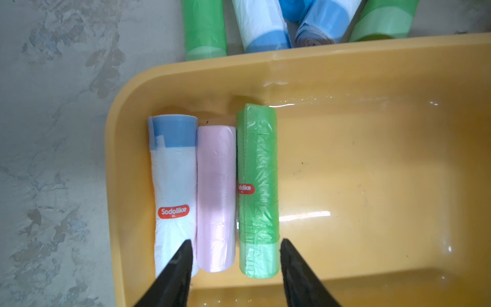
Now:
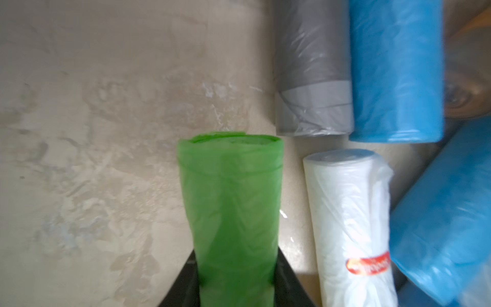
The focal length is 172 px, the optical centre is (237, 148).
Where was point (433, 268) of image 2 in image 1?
out of view
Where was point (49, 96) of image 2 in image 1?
out of view
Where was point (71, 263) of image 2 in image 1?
[53, 69]
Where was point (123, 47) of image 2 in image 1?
out of view
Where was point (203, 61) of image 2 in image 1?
out of view
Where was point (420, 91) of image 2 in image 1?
out of view
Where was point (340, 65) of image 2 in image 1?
out of view
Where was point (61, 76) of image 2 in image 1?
out of view
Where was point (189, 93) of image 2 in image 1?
out of view
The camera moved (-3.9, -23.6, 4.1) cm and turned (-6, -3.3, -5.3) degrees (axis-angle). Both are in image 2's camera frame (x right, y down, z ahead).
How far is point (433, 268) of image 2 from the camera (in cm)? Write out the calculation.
Match in image 1: out of view, so can't triangulate
Depth: about 10.2 cm
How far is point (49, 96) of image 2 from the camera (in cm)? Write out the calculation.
Match in image 1: out of view, so can't triangulate
Depth: about 15.1 cm
